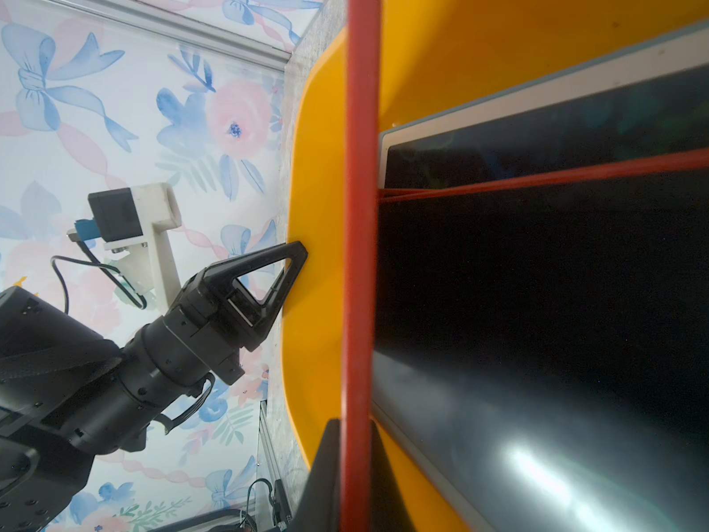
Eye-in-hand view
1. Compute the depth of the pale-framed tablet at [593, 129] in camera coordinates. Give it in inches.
around 3.7 in
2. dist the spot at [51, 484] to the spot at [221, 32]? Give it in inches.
around 26.4 in
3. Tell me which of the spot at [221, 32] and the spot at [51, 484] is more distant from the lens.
the spot at [221, 32]
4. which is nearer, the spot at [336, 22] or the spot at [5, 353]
the spot at [5, 353]
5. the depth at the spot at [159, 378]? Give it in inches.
around 8.9 in
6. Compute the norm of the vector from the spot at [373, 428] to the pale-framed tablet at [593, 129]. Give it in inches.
around 4.3 in
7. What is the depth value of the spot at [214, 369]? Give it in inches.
around 9.0 in
